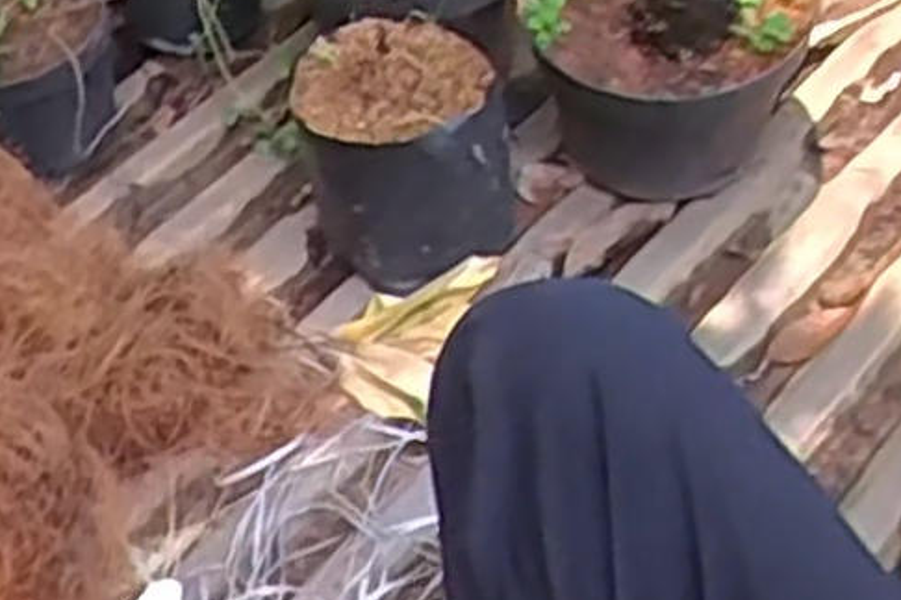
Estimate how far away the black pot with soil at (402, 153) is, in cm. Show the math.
Edges: (407, 16), (405, 294)
Actual span ≈ 21.8 cm
Apparent span = sqrt((407 - 405)^2 + (294 - 16)^2) = 278 px
Focal length ≈ 1380 px
Depth = focal length * actual span / apparent span = 1380 * 21.8 / 278 = 108.2 cm
